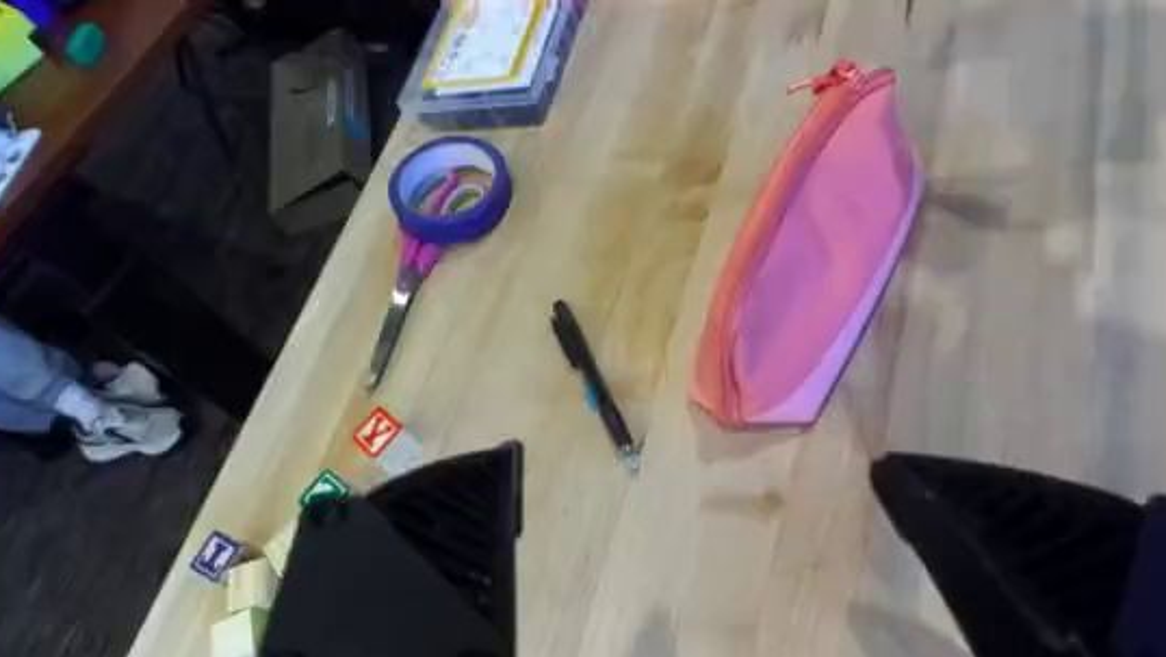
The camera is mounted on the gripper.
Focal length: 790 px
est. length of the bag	22.5cm
